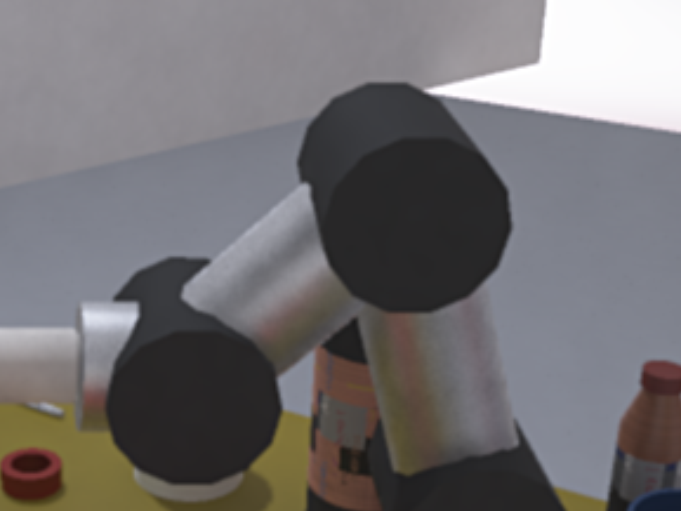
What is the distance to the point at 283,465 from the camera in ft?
3.735

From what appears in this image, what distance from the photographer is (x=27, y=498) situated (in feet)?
3.475

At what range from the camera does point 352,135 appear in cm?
79.9

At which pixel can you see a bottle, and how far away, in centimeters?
(649,443), 99.8 centimeters

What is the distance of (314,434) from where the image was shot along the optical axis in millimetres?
1016

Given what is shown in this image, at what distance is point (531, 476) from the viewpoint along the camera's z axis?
86.0cm
